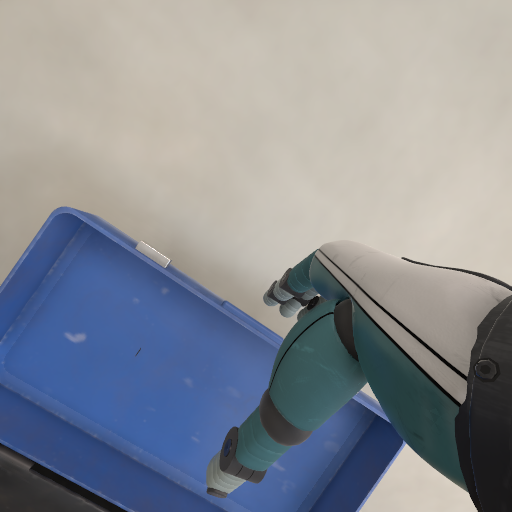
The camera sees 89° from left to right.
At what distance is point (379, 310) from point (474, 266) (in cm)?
40.4

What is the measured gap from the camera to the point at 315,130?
324 millimetres

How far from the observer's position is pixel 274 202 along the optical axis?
1.153 feet

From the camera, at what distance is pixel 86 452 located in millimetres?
263

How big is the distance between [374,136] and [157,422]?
0.423 metres

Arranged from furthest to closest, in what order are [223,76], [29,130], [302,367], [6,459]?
[29,130] > [223,76] > [6,459] > [302,367]

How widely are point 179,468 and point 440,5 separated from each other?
589 mm

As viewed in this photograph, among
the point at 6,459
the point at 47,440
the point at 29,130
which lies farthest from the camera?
the point at 29,130

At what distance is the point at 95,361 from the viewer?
11.11 inches

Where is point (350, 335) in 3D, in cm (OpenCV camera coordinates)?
(2.9, 2.5, 8.1)

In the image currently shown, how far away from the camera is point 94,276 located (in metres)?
0.277

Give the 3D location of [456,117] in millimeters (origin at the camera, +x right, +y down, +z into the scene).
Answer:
(241, -167, 314)

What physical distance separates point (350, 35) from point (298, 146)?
0.128m

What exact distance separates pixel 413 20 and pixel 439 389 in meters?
0.398

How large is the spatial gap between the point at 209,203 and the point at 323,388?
306 mm

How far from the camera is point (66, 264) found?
27.3 centimetres

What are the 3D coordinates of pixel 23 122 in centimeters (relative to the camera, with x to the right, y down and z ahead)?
(-29.8, -17.1, 33.4)

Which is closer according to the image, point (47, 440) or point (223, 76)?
point (47, 440)

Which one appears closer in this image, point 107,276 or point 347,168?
point 107,276

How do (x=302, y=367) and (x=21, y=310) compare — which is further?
(x=21, y=310)

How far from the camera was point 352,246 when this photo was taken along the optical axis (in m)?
0.115

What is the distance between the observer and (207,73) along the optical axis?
1.020ft

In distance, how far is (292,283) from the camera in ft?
0.549
